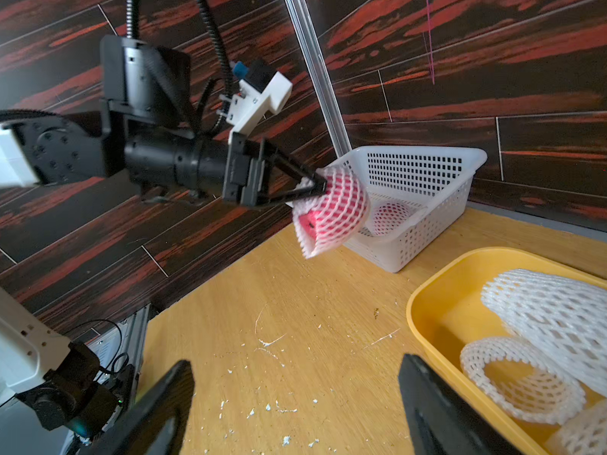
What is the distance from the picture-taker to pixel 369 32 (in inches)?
20.68

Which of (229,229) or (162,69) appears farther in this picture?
(229,229)

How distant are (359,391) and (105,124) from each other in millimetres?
393

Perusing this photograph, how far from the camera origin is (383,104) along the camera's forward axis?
23.54 inches

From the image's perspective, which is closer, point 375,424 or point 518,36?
point 375,424

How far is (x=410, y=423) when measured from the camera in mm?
92

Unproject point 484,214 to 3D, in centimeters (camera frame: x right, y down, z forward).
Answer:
(32.4, -2.2, 47.4)

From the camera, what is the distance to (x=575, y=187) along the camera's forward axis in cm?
37.5

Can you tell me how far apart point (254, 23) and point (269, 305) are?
65.5cm

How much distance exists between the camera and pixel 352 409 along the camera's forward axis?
31.2 centimetres

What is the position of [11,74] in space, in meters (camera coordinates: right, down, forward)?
(-0.592, -0.288, 0.484)

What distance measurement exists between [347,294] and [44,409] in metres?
0.492

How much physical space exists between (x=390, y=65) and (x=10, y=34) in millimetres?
754

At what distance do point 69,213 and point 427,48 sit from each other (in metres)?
0.831

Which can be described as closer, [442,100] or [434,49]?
[434,49]

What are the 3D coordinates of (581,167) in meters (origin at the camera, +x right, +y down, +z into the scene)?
(0.371, -0.075, 0.358)

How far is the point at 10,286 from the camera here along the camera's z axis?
22.85 inches

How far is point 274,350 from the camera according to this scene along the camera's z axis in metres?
0.427

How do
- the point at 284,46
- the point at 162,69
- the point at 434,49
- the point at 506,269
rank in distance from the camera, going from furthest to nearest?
the point at 284,46 → the point at 434,49 → the point at 506,269 → the point at 162,69

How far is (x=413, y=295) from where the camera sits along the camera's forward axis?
0.322 m

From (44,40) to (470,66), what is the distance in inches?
31.49

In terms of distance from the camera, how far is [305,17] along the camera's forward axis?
66.7 centimetres

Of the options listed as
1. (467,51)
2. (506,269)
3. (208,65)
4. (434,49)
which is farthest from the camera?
(208,65)
